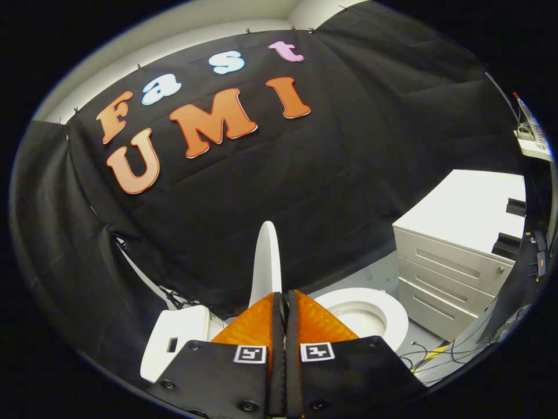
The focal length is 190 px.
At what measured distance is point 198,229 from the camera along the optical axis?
1.01 meters

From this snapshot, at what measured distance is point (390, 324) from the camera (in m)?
0.35

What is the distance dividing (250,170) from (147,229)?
0.75m

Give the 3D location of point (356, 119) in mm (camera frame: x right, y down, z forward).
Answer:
(477, -660, 1004)

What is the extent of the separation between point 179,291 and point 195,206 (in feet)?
2.62

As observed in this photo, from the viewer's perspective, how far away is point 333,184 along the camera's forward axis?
1076 millimetres

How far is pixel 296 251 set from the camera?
114.2 cm

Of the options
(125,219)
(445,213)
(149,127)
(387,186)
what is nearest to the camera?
(445,213)

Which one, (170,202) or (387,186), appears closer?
(170,202)

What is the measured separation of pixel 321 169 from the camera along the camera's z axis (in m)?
1.04

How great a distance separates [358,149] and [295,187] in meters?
0.49

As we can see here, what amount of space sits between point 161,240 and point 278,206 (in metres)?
0.76

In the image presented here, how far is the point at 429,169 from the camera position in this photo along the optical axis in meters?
0.92

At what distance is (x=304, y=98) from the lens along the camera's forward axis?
37.10 inches

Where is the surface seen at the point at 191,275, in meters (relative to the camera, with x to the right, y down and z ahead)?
(-0.602, 0.508, 1.131)

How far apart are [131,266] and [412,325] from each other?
5.560 ft

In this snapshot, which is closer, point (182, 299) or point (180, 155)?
point (180, 155)

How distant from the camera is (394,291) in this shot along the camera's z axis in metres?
0.94

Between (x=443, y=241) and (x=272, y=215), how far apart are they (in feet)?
2.77

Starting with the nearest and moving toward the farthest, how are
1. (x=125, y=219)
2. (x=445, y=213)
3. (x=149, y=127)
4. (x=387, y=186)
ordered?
(x=445, y=213), (x=149, y=127), (x=125, y=219), (x=387, y=186)

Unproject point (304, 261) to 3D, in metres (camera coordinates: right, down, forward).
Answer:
(0.162, 0.378, 1.174)

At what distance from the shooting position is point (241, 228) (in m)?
1.05

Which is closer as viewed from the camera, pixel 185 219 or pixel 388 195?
pixel 185 219
